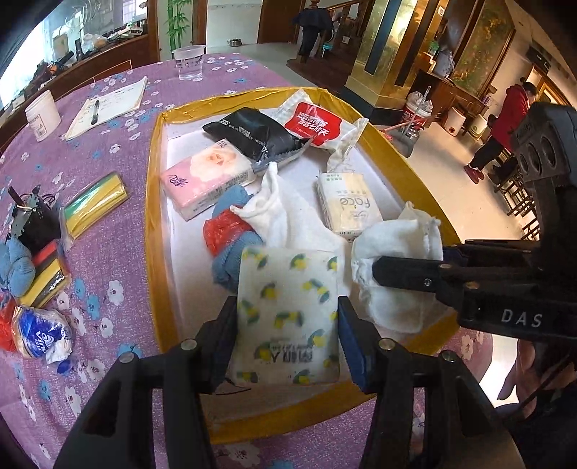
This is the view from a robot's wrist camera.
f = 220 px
nearest to cam (the surface at [133, 354]|the surface at [273, 234]) = surface at [133, 354]
the surface at [198, 89] vs the surface at [303, 296] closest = surface at [303, 296]
the surface at [337, 72] observed depth (m) = 2.078
Euclidean distance the surface at [133, 354] to the surface at [258, 409] (m) = 0.095
front-most of the surface at [258, 409], the surface at [291, 93] = surface at [258, 409]
distance from the surface at [198, 89] to the surface at [303, 296] (m) = 0.420
